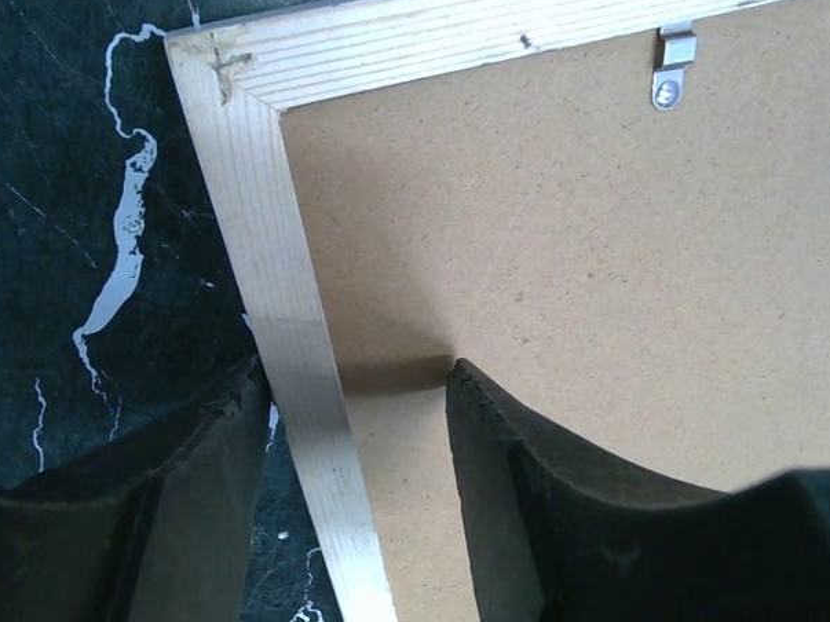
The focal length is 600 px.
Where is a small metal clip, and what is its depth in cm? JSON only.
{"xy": [679, 40], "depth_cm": 13.4}
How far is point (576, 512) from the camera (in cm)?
6.2
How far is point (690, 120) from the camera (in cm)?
14.5
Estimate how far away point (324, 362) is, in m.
0.15
